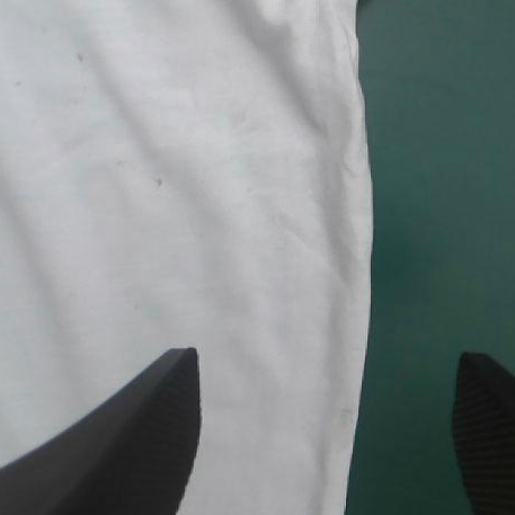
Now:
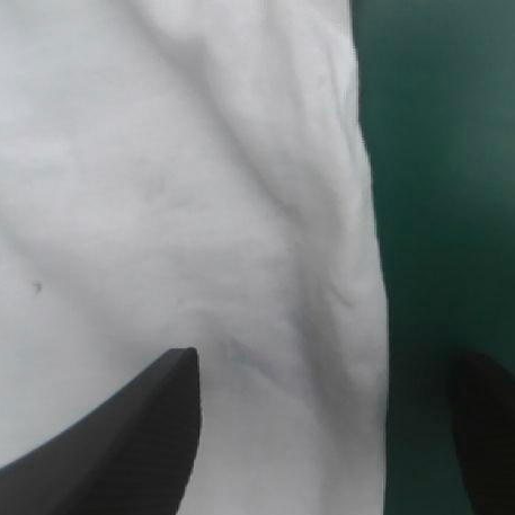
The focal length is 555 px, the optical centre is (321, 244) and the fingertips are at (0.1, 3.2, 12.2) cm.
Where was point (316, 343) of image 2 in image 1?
[331, 210]
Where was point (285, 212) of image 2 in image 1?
[316, 129]
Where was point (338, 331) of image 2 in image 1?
[346, 193]
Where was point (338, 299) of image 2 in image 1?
[347, 172]
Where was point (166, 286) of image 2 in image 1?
[242, 178]
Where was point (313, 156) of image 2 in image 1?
[337, 90]
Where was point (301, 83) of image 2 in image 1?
[335, 47]
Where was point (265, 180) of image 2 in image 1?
[307, 108]
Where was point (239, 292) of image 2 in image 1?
[285, 182]
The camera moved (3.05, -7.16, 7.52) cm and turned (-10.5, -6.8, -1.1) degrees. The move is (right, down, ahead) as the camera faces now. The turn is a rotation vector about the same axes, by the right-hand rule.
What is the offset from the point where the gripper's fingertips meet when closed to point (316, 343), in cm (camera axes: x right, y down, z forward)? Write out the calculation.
In image 1: (331, 210)
Lens distortion: small
Without the rotation = (331, 210) rotated by (10.5, 6.8, 1.1) degrees = (400, 105)
Disparity in y = 105 - 343 = -238 px
Pixels from centre = 105 - 244 = -139 px
Depth = (focal length × move down - pixels from centre × move ahead) / disparity = (555 × (-7.16) - (-139) × 7.52) / (-238) = (-3973.8 - (-1045.28)) / (-238) = -2928.52 / (-238) = 12.3 cm
Right of the camera = (x - centre x) × depth / focal length = (316 - 321) × 12.3 / 555 = -0.1 cm
Down from the camera = (y - centre y) × depth / focal length = (343 - 244) × 12.3 / 555 = 2.2 cm
Offset = (right, down, depth) - fingertips = (-0.1, 2.2, 12.3) - (0.1, 3.2, 12.2) = (-0.2, -1.0, 0.1) cm
Between the fingers? yes
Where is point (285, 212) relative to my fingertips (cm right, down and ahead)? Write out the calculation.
In image 1: (316, 129)
Lens distortion: small
Without the rotation = (316, 129) rotated by (10.5, 6.8, 1.1) degrees = (387, 17)
Disparity in y = 17 - 212 = -195 px
Pixels from centre = 17 - 244 = -227 px
Depth = (focal length × move down - pixels from centre × move ahead) / disparity = (555 × (-7.16) - (-227) × 7.52) / (-195) = (-3973.8 - (-1707.04)) / (-195) = -2266.76 / (-195) = 11.6 cm
Right of the camera = (x - centre x) × depth / focal length = (285 - 321) × 11.6 / 555 = -0.8 cm
Down from the camera = (y - centre y) × depth / focal length = (212 - 244) × 11.6 / 555 = -0.7 cm
Offset = (right, down, depth) - fingertips = (-0.8, -0.7, 11.6) - (0.1, 3.2, 12.2) = (-0.9, -3.9, -0.6) cm
Between the fingers? no
